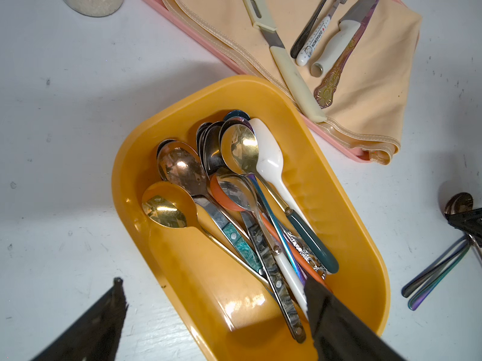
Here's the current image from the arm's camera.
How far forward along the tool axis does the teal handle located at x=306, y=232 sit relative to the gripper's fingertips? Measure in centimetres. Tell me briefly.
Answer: Approximately 10.4 cm.
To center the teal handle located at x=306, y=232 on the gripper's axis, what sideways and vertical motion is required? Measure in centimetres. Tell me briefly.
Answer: You'd move 9.6 cm to the right and 5.8 cm down.
